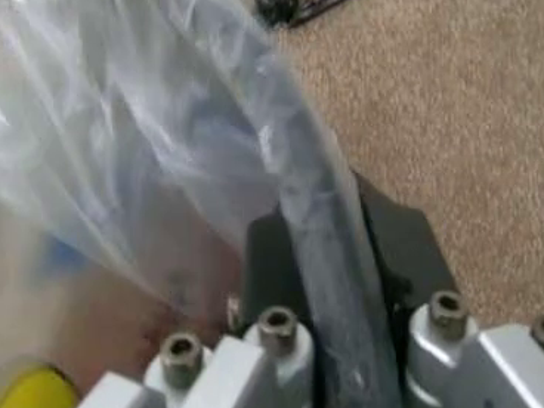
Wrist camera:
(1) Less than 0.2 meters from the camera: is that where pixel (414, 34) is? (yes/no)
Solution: No.
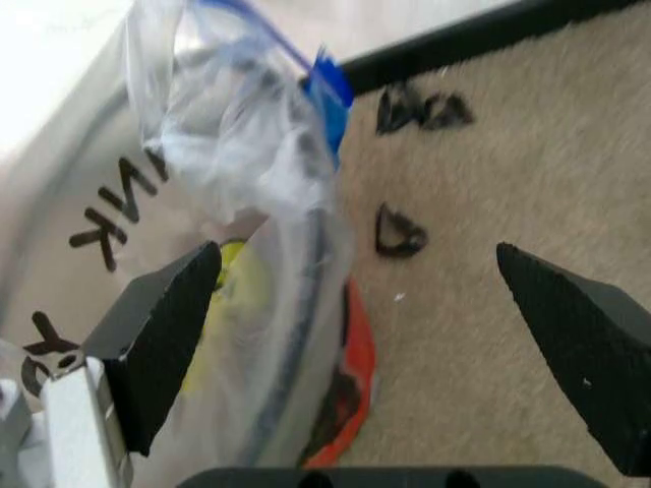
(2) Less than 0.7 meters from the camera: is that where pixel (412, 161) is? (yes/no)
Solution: Yes.
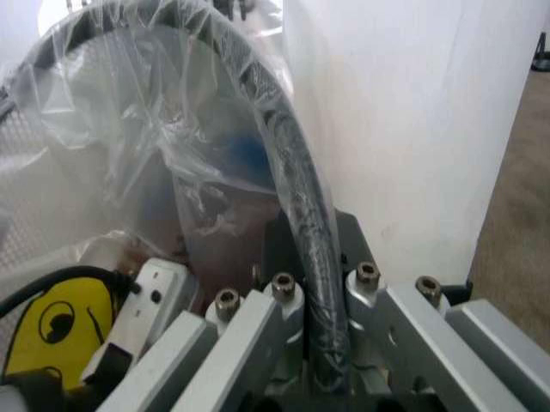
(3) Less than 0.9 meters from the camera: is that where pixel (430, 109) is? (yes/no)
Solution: Yes.
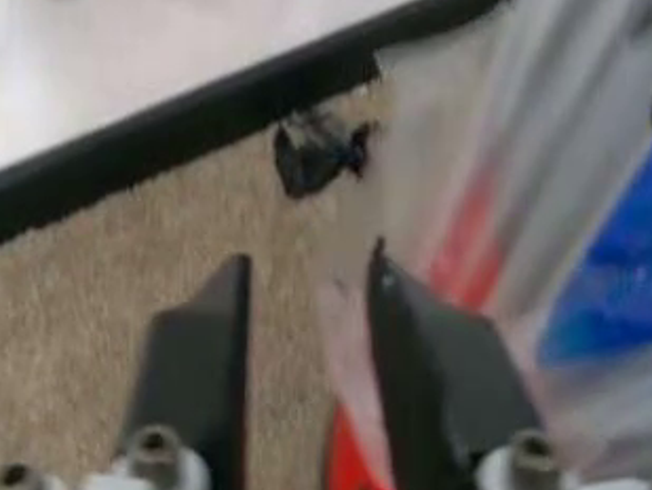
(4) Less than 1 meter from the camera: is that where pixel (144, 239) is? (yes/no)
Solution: Yes.
